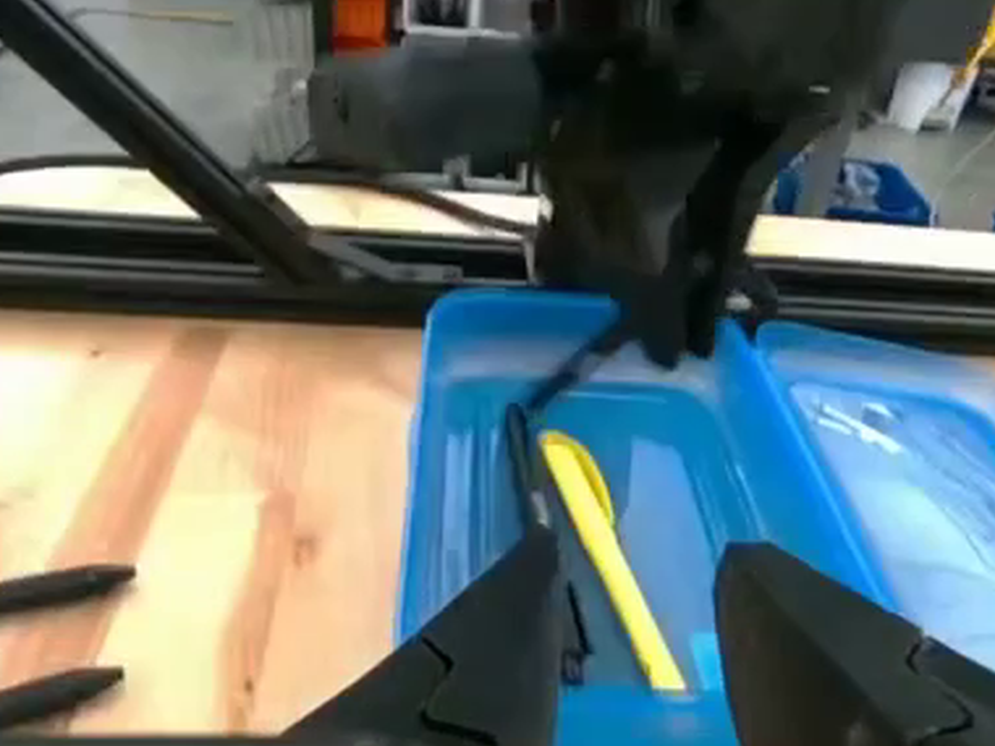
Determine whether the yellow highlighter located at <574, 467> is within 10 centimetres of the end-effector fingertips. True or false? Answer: false
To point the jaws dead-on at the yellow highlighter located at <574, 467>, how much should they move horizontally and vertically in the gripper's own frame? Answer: 0.3 centimetres left, 7.4 centimetres down
